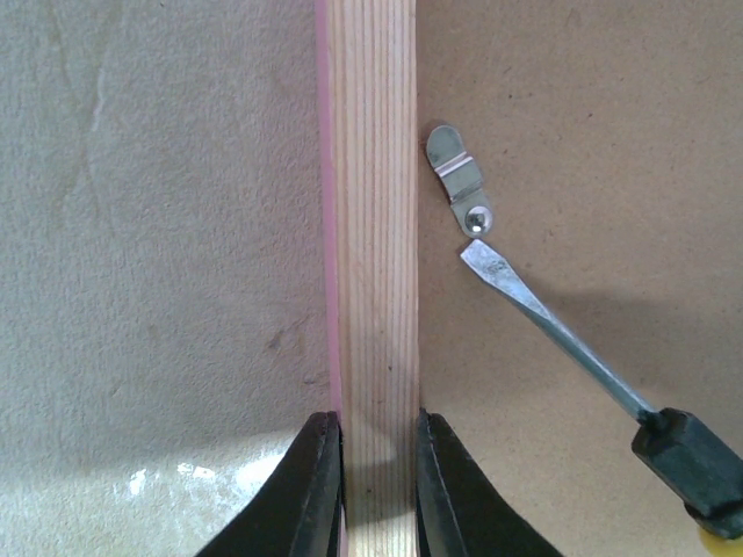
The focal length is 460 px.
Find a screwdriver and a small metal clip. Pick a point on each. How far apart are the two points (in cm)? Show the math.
Screwdriver: pixel (694, 463), depth: about 7.6 cm
Small metal clip: pixel (460, 174), depth: about 9.1 cm
Difference across the image: about 6.4 cm
Depth difference = 9.1 - 7.6 = 1.5 cm
Total distance = sqrt(difference across the image^2 + depth difference^2) = sqrt(6.4^2 + 1.5^2) = 6.6 cm
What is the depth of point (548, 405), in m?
0.107
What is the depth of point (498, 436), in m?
0.106
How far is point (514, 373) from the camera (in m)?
0.104
